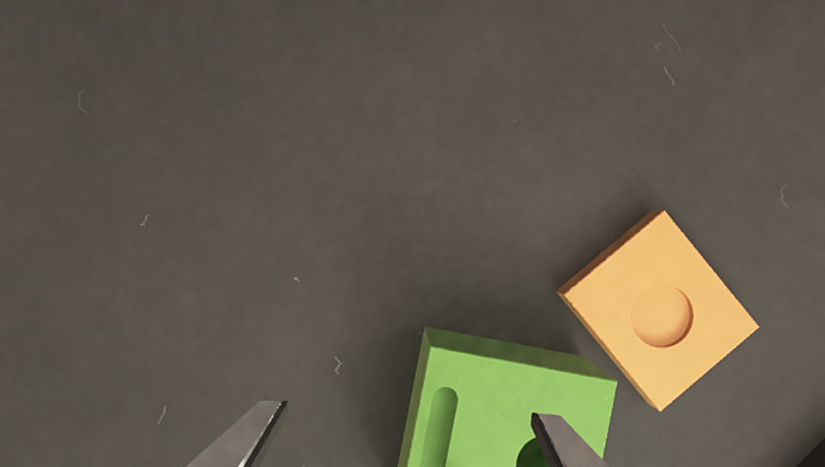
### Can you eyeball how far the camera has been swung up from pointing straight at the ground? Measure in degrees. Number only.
2

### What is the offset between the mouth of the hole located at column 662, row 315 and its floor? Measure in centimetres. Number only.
0.3

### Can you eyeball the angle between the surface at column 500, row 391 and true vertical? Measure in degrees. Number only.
90

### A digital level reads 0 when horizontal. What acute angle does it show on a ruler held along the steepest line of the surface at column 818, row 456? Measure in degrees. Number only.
90

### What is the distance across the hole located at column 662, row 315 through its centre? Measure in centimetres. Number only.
3.3

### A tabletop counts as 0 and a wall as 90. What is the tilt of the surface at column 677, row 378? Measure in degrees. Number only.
0

